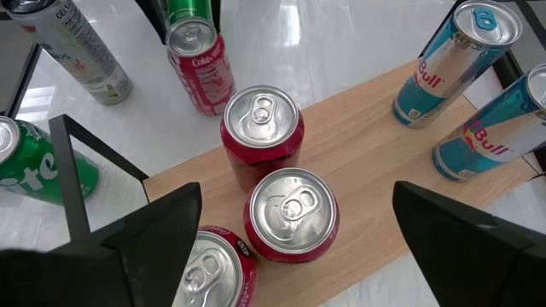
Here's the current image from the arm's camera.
Query: Would a left-to-right scan of this photo reach the green can near column 29, row 173 before the red Coca-Cola can near column 262, row 128?
Result: Yes.
Query: To put a marker next to the red Coca-Cola can near column 262, row 128 on the side farthest from the green can near column 29, row 173, should it go on the right or left of the red Coca-Cola can near column 262, row 128 in the photo?
Result: Right.
